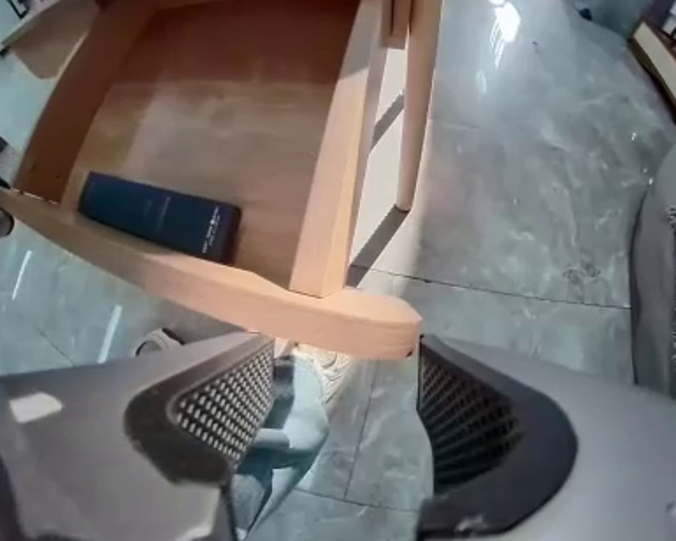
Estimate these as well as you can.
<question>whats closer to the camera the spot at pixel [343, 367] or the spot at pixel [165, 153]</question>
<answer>spot at pixel [165, 153]</answer>
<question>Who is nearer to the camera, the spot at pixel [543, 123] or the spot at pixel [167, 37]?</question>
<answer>spot at pixel [167, 37]</answer>
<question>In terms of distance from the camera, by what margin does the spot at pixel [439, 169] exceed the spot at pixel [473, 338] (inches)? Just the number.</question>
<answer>3.0</answer>
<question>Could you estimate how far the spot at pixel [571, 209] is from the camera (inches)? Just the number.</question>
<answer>18.1</answer>
